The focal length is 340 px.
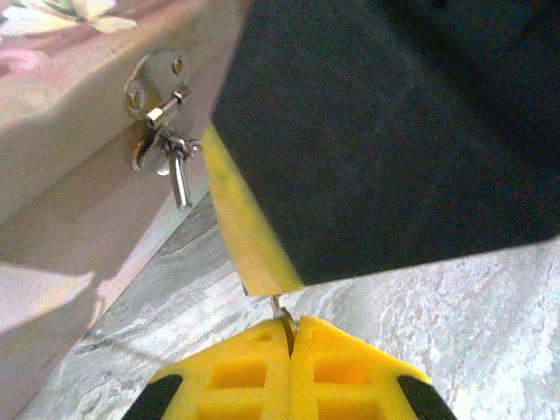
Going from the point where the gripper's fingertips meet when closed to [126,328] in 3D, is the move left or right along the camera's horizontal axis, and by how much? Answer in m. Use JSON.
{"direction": "left", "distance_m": 0.057}

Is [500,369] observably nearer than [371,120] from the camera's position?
No

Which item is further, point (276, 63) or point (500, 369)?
point (500, 369)

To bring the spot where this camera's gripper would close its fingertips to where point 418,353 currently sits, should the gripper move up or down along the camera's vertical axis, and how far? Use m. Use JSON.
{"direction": "down", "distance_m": 0.022}

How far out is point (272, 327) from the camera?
8.4 cm

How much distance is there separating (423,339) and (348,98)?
128 mm

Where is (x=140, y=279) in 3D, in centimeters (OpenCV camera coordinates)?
(-5.4, 2.7, 13.3)

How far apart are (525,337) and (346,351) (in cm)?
12.0

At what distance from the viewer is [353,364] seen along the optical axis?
6.9 centimetres

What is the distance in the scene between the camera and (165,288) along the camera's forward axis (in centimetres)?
13.3

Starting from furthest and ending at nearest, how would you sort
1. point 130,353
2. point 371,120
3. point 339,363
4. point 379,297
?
1. point 379,297
2. point 130,353
3. point 339,363
4. point 371,120

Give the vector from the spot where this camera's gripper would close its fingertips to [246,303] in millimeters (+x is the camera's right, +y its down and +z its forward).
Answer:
(-14, 2, 42)

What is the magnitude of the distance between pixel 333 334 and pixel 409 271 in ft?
0.287

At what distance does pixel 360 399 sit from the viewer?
0.058 meters

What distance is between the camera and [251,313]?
13.3 cm

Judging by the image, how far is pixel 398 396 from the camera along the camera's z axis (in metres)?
0.057

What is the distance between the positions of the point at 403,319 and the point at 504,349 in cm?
4.4

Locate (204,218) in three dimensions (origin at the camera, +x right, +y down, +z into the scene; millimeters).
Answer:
(-33, 4, 153)

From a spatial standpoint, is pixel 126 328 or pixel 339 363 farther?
pixel 126 328

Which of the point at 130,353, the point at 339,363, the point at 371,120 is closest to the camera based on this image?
the point at 371,120

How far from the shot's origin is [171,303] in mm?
130

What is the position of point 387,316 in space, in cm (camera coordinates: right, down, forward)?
(4.5, 4.4, 14.1)

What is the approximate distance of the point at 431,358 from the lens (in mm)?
134

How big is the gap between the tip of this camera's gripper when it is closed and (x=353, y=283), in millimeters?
62

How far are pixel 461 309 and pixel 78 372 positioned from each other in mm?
151

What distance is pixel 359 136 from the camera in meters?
0.040

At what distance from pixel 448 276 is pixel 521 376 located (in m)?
0.046
